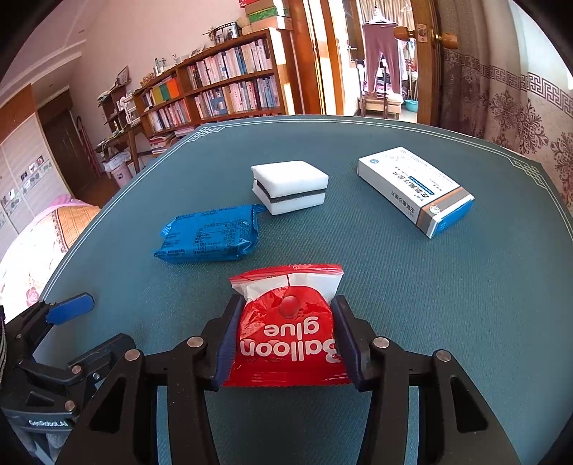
Is it more than 30 cm from the camera to the white medicine box near <415, 190>? Format: JSON
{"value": false}
Which one's nearer, the spot at <284, 53> or the white sponge block near <290, 186>? Format: JSON
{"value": "white sponge block near <290, 186>"}
Depth estimate for the bookshelf near <222, 86>, please. Answer in centimetres. Format: JSON
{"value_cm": 115.8}
How far apart, point to point, are the blue wrapped snack bar near <208, 236> and the spot at <250, 188>? Answer in centimetres. Format: JSON
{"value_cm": 9.2}
Which one is more in the foreground, the blue wrapped snack bar near <208, 236> or the spot at <362, 166>? Format: JSON
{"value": "blue wrapped snack bar near <208, 236>"}
closest to cam between the spot at <234, 88> and the spot at <250, 188>? Format: JSON
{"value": "spot at <250, 188>"}
